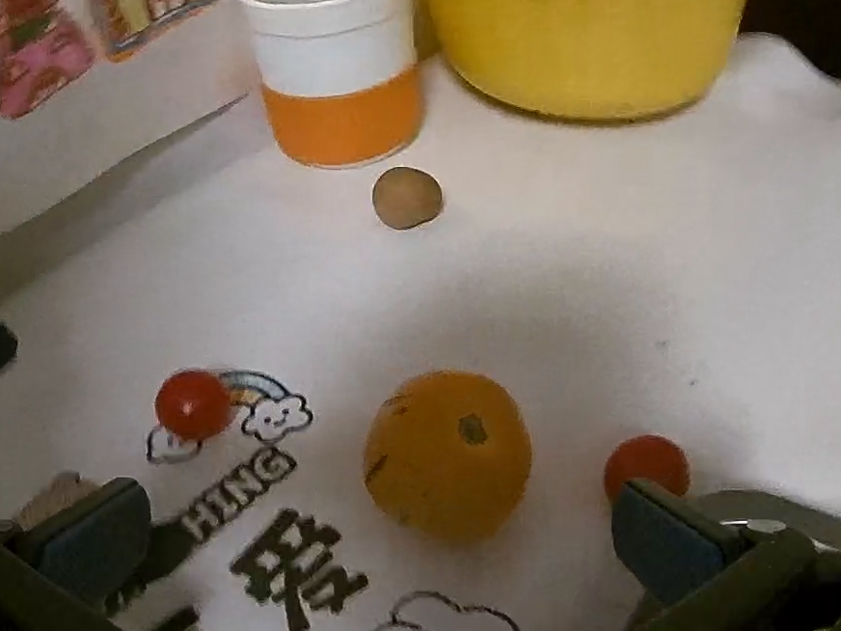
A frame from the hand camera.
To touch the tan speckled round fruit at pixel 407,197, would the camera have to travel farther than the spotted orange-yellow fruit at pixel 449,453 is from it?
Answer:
yes
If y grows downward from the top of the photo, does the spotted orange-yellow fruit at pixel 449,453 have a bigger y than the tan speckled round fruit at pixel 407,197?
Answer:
yes
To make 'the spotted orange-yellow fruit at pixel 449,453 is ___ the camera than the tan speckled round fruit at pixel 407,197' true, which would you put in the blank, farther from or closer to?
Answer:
closer to
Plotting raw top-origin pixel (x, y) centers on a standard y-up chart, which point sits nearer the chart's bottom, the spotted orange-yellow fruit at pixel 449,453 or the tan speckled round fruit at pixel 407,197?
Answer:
the tan speckled round fruit
